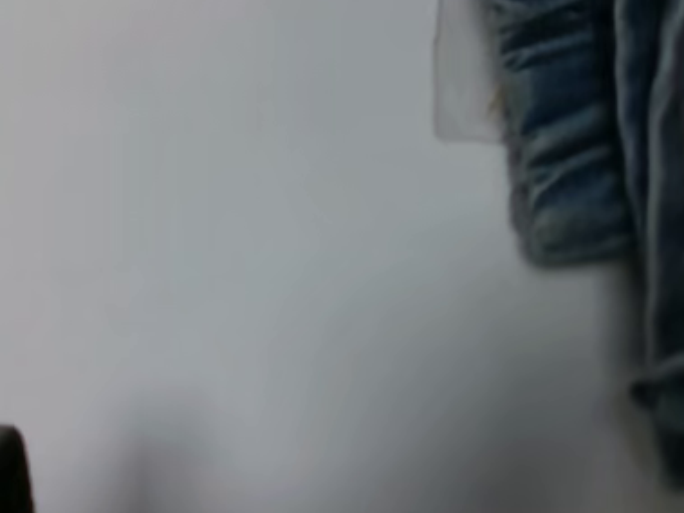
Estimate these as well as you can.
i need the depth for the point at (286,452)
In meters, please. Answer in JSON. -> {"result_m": 0.185}
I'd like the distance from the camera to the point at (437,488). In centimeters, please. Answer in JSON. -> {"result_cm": 19.3}
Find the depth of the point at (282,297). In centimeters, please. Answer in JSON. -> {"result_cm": 18.6}
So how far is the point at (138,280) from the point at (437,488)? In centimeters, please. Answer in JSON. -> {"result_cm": 6.3}
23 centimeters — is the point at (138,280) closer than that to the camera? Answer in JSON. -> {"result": true}
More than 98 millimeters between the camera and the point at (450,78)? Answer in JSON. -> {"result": true}
